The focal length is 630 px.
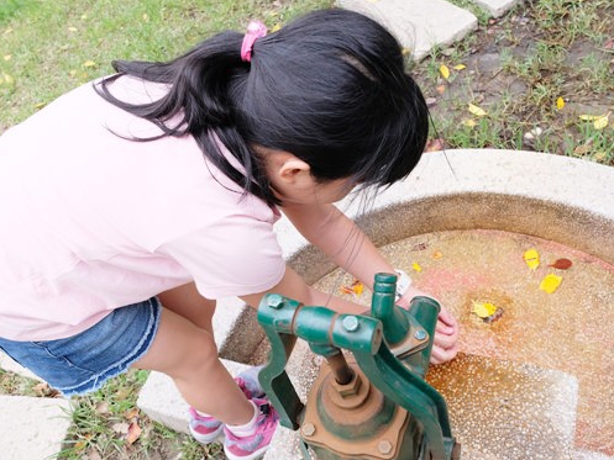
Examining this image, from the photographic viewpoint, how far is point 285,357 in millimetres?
1032

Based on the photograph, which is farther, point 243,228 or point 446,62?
point 446,62

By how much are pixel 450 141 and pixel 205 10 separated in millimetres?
2222

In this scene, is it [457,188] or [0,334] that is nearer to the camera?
[0,334]

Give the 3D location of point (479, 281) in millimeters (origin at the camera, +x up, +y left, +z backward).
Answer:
(-189, -629, -2298)

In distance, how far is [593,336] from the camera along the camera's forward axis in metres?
2.09

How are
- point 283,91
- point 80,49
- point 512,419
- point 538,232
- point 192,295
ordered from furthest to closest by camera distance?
point 80,49 → point 538,232 → point 192,295 → point 512,419 → point 283,91

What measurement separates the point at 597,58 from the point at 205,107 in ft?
7.48

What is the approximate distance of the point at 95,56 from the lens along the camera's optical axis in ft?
14.0

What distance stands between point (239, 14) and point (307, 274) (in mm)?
2287

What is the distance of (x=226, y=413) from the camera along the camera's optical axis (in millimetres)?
1918

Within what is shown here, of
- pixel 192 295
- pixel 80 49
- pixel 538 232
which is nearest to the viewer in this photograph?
pixel 192 295

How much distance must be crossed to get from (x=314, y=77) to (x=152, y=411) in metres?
1.42

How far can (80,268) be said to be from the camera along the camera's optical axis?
56.2 inches

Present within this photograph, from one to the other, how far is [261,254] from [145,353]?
528 mm

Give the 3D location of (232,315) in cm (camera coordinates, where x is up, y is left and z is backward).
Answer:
(-30, 26, -219)

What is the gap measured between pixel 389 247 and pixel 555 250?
1.97 feet

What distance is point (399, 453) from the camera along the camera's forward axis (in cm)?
111

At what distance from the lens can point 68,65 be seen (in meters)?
4.31

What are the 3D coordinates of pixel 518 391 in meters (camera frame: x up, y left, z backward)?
(-0.39, -0.51, -1.53)

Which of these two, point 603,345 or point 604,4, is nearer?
point 603,345

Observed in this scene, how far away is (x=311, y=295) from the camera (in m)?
1.74

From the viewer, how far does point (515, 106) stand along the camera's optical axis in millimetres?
2752
